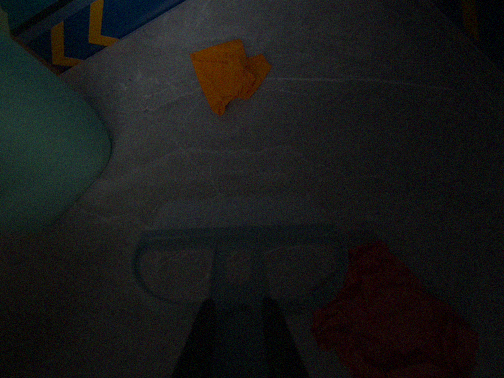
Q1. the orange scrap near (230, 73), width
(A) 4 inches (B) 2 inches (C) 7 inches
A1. A

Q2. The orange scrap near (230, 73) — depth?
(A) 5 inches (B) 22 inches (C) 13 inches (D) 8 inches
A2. C

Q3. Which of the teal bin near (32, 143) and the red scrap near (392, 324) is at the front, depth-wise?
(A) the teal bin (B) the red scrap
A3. B

